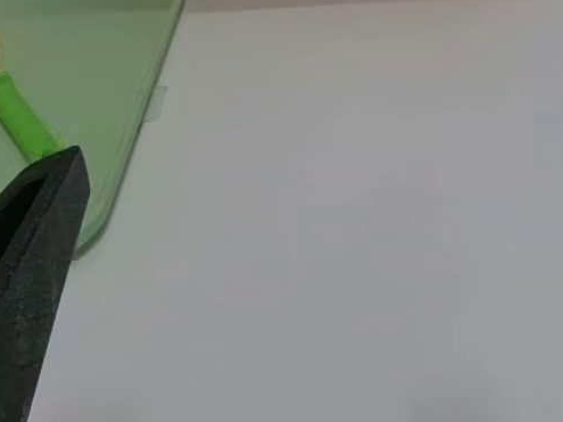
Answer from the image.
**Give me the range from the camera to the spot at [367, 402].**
22.2 cm.

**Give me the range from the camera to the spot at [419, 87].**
35.3 cm.

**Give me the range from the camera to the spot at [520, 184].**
29.2 cm.

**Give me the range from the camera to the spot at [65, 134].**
34.5 cm.

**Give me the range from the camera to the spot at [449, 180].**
29.8 cm.

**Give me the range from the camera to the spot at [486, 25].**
39.4 cm.

